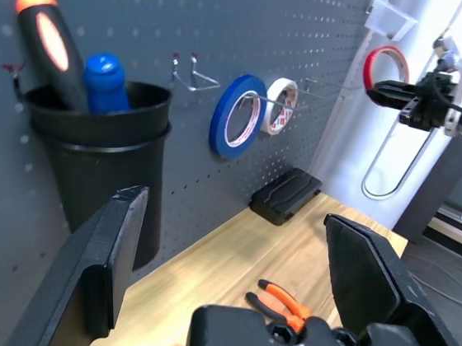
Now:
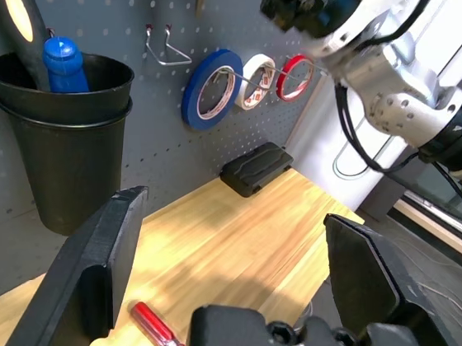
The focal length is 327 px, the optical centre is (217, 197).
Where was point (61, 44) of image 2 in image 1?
[102, 59]
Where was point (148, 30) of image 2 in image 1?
[176, 58]
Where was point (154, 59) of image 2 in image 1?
[183, 86]
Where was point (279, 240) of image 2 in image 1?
[320, 267]
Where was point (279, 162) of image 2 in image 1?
[308, 187]
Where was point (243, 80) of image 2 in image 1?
[269, 102]
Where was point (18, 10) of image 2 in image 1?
[52, 39]
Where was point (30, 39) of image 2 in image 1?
[65, 67]
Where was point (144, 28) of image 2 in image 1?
[172, 57]
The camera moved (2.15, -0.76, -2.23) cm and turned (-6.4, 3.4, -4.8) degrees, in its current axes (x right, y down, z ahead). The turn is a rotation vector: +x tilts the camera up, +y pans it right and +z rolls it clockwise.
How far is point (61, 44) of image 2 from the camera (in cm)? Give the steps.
In image 1: (102, 59)
Lens distortion: small
Corrected for the turn = (102, 59) rotated by (6.4, -3.4, 4.8) degrees = (87, -1)
Parallax in y = -1 - 44 = -45 px
Pixels from centre = -1 - 197 = -198 px
Depth = (focal length × move down - pixels from centre × move ahead) / parallax = (327 × (-0.76) - (-198) × (-2.23)) / (-45) = (-248.52 - 441.54) / (-45) = -690.06 / (-45) = 15.3 cm
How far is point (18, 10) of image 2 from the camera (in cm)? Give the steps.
In image 1: (52, 39)
Lens distortion: small
Corrected for the turn = (52, 39) rotated by (6.4, -3.4, 4.8) degrees = (32, -31)
Parallax in y = -31 - 10 = -41 px
Pixels from centre = -31 - 197 = -228 px
Depth = (focal length × move down - pixels from centre × move ahead) / parallax = (327 × (-0.76) - (-228) × (-2.23)) / (-41) = (-248.52 - 508.44) / (-41) = -756.96 / (-41) = 18.5 cm
